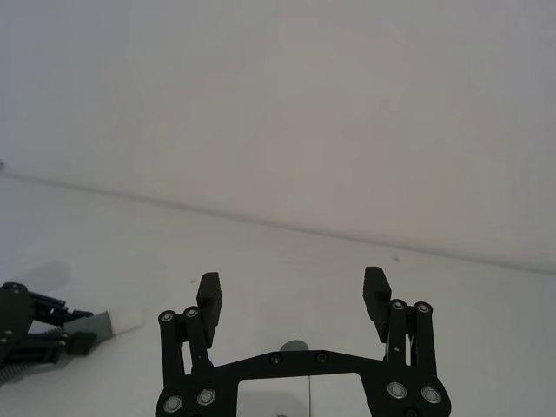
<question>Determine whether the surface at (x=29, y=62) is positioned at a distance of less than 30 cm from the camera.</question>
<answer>no</answer>
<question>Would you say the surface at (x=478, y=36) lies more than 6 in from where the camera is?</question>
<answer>yes</answer>
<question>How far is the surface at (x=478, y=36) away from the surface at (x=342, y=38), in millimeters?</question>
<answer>152 mm</answer>
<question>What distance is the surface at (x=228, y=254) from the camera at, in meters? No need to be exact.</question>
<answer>0.44 m</answer>
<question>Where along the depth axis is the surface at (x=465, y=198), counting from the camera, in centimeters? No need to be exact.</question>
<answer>47 cm</answer>
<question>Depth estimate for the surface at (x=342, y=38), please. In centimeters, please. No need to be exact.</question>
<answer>41 cm</answer>
